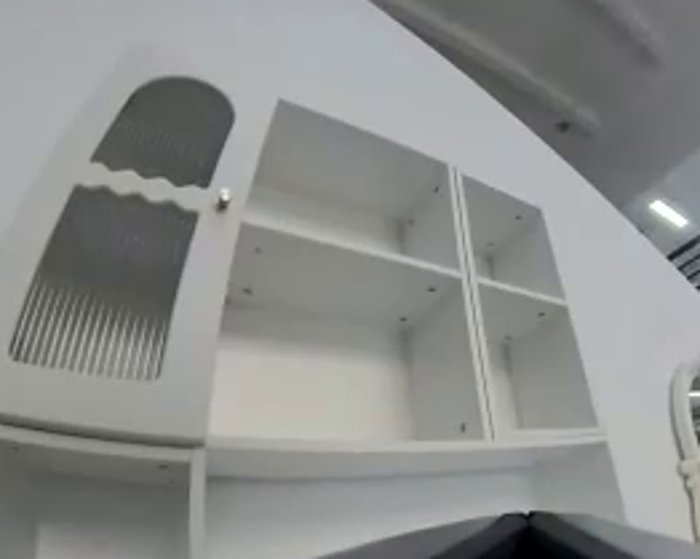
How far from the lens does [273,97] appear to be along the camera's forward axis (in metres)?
0.793

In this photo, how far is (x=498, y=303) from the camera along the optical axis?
80.6 centimetres

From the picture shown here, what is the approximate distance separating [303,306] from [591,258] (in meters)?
1.220

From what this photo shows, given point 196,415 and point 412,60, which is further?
point 412,60

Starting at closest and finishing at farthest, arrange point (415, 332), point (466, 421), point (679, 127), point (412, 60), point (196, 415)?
point (196, 415), point (466, 421), point (415, 332), point (412, 60), point (679, 127)

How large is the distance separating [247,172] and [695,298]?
2401mm

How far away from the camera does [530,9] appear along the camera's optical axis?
4140 millimetres

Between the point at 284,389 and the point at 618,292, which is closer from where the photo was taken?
the point at 284,389

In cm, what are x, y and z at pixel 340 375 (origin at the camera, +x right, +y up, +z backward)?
(-2.4, -19.0, -82.7)

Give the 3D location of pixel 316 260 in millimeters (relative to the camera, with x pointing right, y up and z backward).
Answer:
(-55, 31, -713)

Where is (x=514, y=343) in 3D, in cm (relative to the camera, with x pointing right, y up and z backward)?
(40.6, -16.3, -96.0)

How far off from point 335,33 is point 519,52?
4185 millimetres

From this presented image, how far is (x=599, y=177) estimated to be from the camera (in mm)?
5054

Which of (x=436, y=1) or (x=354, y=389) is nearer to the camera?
(x=354, y=389)

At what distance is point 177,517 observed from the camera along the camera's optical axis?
0.603 metres

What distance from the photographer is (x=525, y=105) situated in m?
4.907

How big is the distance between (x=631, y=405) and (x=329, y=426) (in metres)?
0.997

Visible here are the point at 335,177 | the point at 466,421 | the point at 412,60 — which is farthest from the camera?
the point at 412,60

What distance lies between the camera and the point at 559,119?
4.882 m

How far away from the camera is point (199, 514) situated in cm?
42.5

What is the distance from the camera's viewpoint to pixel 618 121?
4.613 metres

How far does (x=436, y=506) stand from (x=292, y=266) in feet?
1.742

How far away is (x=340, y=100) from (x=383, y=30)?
0.701 meters
